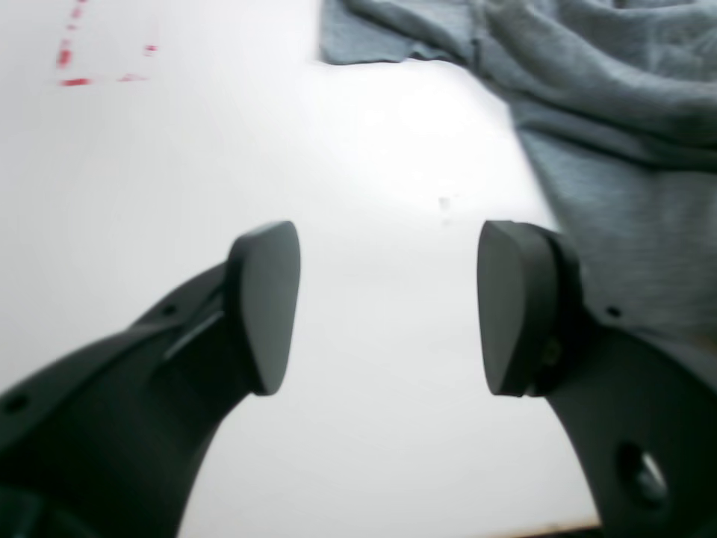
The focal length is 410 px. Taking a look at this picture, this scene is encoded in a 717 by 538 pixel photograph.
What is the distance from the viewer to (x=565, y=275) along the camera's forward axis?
0.078 metres

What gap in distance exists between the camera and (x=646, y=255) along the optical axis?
8.82 inches

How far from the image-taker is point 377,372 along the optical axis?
22.4 centimetres

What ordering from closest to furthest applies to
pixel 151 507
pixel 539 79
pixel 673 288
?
pixel 151 507, pixel 673 288, pixel 539 79

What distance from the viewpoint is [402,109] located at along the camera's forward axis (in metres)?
0.311

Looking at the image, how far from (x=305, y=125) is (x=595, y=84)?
0.699 feet

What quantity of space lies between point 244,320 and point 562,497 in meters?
0.184

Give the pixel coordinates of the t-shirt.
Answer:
[659, 150]

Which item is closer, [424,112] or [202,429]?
[202,429]

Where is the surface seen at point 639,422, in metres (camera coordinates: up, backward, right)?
(-0.026, -0.063, 0.047)

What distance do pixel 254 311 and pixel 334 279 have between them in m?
0.166

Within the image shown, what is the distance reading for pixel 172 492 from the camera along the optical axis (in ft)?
0.242

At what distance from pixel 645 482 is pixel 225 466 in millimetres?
201

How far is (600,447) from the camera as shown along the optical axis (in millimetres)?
72

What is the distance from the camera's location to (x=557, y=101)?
0.283m

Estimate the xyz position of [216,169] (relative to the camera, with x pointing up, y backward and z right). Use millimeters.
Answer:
(73, -308, -102)

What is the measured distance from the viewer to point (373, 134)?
0.997 ft

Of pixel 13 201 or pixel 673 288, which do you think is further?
pixel 13 201
